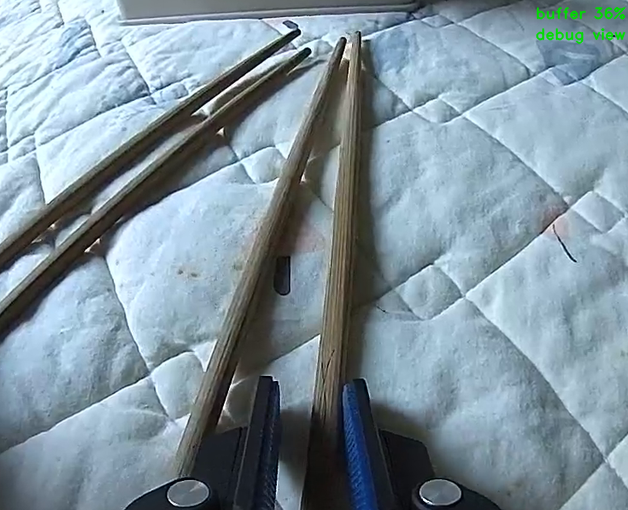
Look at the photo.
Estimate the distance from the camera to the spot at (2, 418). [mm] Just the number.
130

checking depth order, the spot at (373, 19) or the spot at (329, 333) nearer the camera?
spot at (329, 333)

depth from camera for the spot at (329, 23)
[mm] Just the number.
272

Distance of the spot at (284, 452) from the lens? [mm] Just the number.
122

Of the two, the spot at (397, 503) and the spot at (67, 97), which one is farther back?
spot at (67, 97)

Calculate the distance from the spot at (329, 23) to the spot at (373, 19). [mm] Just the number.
25

